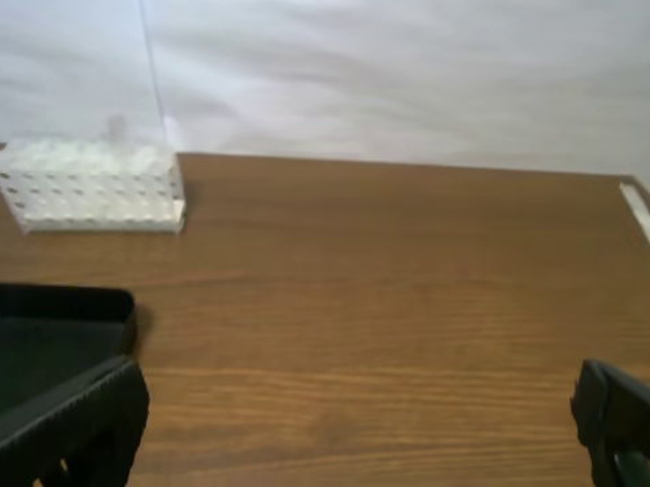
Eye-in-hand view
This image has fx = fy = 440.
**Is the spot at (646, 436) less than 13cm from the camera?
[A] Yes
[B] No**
[A]

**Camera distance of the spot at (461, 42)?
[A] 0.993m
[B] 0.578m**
[B]

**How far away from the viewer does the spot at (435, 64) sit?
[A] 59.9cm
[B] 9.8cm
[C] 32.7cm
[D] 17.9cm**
[A]

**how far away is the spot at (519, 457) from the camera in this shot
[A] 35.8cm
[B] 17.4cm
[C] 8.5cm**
[A]

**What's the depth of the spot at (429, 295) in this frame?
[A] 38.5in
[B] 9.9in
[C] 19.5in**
[C]

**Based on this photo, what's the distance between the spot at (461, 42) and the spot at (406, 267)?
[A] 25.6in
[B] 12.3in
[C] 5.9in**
[B]

